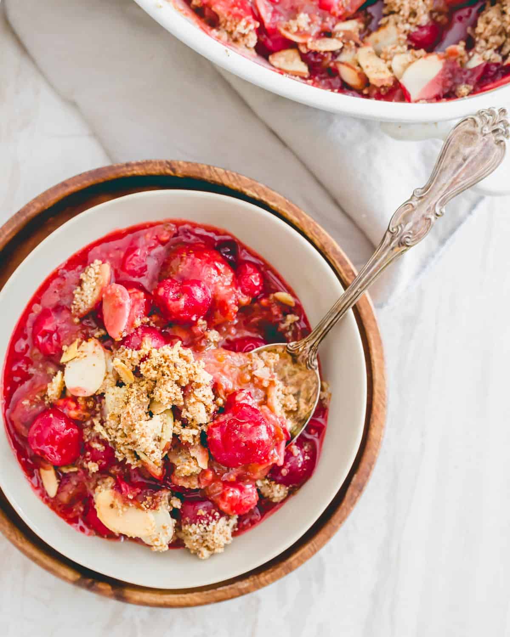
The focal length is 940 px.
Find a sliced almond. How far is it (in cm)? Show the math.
Position in the image: (134, 519)
Edge pixels: (94, 499), (172, 536)
Span in pixels = √((172 − 94)² + (536 − 499)²) = 86 px
Actual span ≈ 3.0 cm
Depth = focal length × actual span / span in pixels = 940 × 3.0 / 86 = 32.8 cm
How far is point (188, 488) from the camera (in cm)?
33.3
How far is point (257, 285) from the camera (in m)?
0.34
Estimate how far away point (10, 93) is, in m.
0.38
